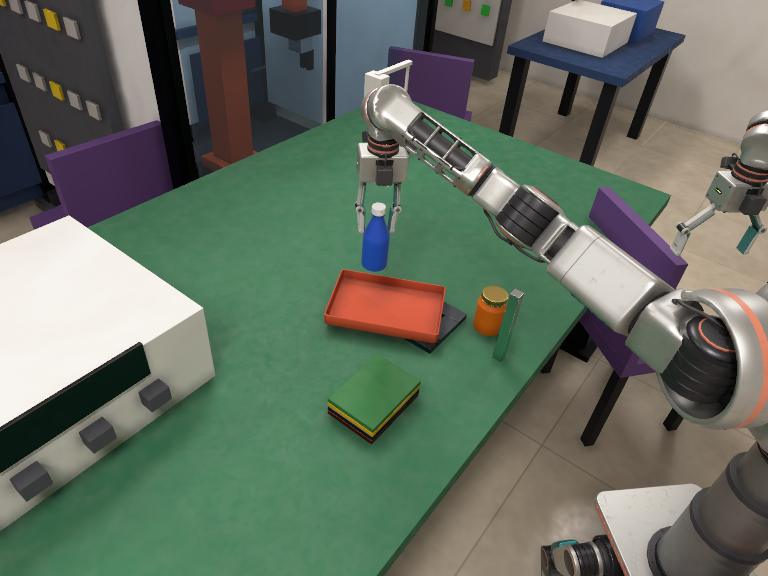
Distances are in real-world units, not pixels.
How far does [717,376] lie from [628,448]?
1.617 meters

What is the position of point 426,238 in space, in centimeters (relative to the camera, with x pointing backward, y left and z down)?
(-186.6, -13.8, -16.1)

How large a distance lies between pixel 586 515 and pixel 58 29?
2567 mm

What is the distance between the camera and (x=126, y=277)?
1.283 metres

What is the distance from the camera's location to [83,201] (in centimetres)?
200.0

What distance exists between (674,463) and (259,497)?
1.755 metres

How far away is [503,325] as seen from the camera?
4.583 feet

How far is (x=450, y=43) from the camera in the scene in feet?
16.843

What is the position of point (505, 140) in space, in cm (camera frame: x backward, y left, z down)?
(-247.0, -52.4, -63.6)

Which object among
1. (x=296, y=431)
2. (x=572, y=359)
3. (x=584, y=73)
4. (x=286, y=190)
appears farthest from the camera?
(x=584, y=73)

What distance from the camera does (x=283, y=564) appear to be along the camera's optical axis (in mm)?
1044

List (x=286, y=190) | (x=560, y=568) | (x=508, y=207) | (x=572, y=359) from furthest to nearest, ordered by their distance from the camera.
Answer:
(x=572, y=359), (x=286, y=190), (x=560, y=568), (x=508, y=207)

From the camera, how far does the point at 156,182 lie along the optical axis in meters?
2.194

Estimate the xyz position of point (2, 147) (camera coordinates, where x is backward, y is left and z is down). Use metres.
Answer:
(-2.843, 1.894, -0.698)

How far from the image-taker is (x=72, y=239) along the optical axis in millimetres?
1374

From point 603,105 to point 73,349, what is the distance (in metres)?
3.235

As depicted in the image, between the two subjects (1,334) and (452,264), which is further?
(452,264)

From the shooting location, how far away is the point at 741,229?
3.560m

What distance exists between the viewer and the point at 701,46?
4.386m

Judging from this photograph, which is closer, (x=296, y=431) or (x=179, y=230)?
(x=296, y=431)

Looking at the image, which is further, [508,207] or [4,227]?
[4,227]

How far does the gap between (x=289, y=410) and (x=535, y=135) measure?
3.687 m

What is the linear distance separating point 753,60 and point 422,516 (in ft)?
15.092
